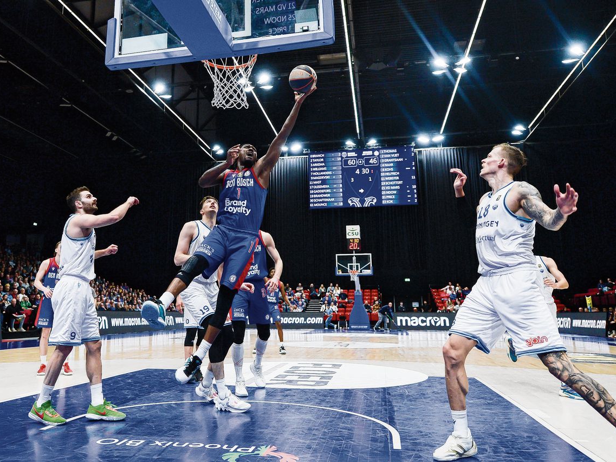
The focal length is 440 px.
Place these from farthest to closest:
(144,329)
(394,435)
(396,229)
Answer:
1. (396,229)
2. (144,329)
3. (394,435)

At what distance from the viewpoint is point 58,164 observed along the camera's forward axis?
866 inches

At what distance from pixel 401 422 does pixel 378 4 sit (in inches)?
519

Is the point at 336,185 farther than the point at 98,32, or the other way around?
the point at 336,185

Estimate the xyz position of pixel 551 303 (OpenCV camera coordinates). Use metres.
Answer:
(2.75, 0.82, 5.04)

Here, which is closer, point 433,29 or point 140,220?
point 433,29

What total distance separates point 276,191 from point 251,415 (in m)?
20.9

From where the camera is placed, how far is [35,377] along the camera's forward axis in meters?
5.59

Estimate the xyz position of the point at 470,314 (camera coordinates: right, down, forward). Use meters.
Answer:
(1.07, 0.55, 2.93)

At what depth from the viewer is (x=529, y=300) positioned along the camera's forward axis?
272 centimetres

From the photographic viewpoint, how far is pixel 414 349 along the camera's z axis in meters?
9.49

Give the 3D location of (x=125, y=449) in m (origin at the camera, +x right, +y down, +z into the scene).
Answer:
(-1.09, 1.30, 2.64)

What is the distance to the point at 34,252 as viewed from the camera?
22363mm

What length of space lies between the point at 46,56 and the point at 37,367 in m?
10.9

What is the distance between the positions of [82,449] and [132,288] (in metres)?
23.0

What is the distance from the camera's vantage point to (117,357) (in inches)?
306

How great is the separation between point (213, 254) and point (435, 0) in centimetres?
1282

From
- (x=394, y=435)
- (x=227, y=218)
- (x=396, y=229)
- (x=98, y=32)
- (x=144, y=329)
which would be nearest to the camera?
(x=394, y=435)

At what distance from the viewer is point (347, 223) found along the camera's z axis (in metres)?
23.2

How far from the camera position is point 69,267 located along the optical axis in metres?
3.68

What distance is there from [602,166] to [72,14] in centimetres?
2218

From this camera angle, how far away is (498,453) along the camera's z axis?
262 centimetres

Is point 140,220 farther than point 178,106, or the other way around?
point 140,220
